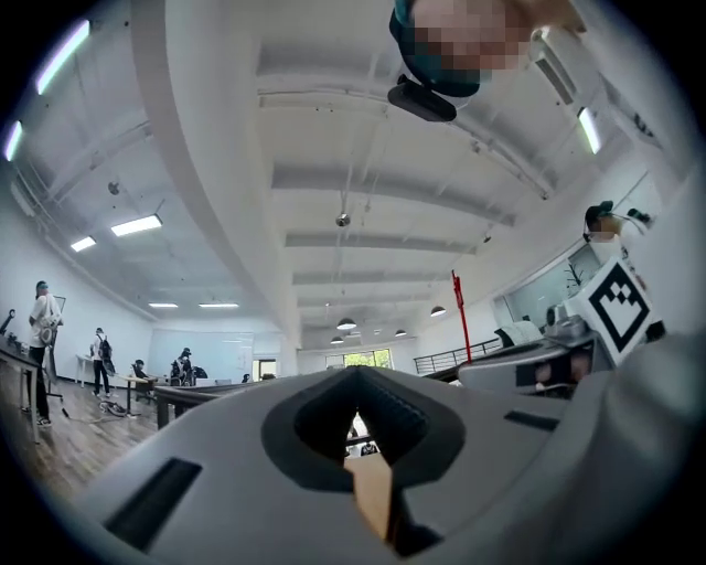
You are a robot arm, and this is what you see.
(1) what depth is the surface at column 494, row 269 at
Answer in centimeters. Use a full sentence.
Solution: The distance from the camera to the surface at column 494, row 269 is 406.4 centimeters.
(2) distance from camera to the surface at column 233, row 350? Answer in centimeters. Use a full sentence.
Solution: The distance from the camera to the surface at column 233, row 350 is 405.0 centimeters.
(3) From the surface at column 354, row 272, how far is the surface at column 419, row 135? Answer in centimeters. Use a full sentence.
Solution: The segment joining the surface at column 354, row 272 and the surface at column 419, row 135 has a length of 358.6 centimeters.
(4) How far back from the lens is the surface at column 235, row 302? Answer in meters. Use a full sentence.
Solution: Relative to the camera, the surface at column 235, row 302 sits at a depth of 4.102 meters.
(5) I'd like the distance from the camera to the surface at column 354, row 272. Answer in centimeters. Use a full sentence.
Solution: From the lens, the surface at column 354, row 272 is about 476.4 centimeters away.
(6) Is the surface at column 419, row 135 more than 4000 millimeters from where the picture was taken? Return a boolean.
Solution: false
